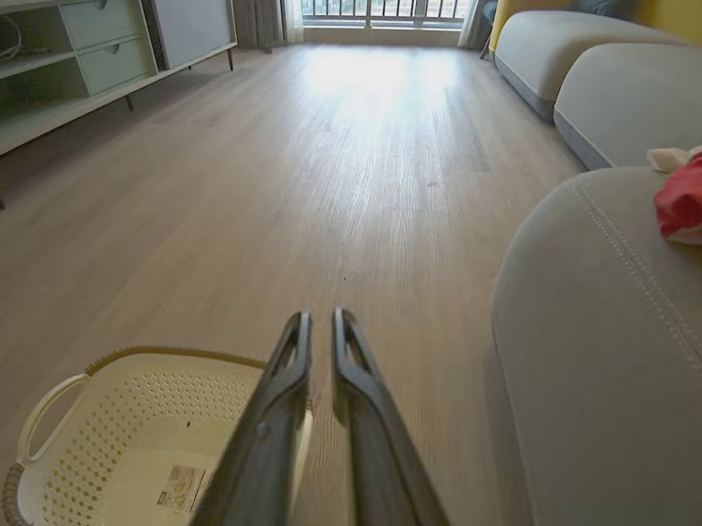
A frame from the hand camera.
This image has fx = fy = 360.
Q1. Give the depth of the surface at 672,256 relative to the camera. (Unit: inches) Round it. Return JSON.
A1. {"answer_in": 12}

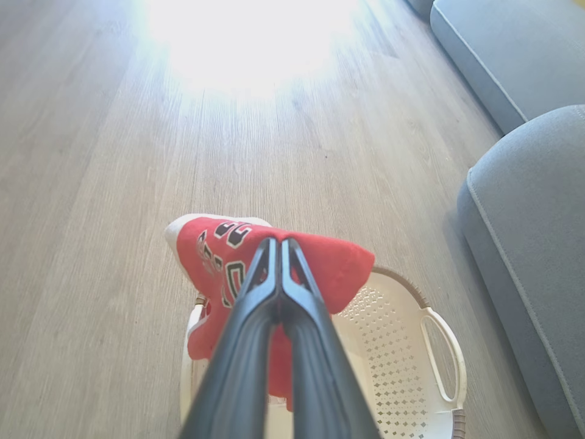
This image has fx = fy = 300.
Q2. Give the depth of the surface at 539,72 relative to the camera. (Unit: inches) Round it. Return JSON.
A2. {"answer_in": 35}

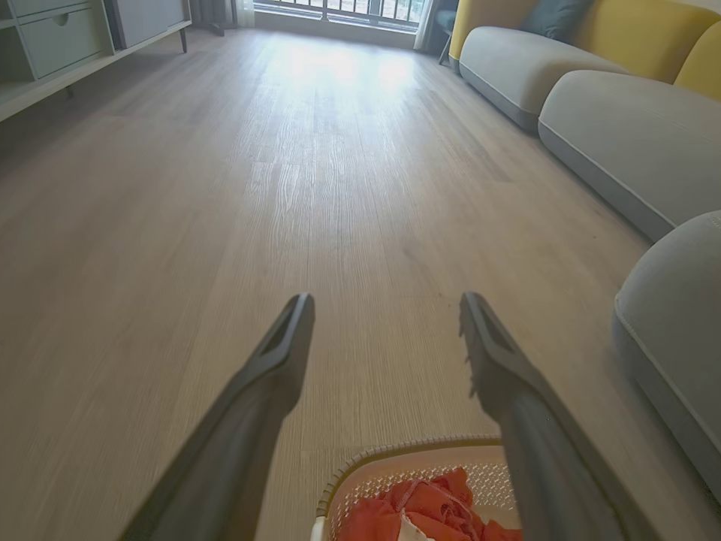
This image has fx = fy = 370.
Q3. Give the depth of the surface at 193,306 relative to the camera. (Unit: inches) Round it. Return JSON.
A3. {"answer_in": 29}

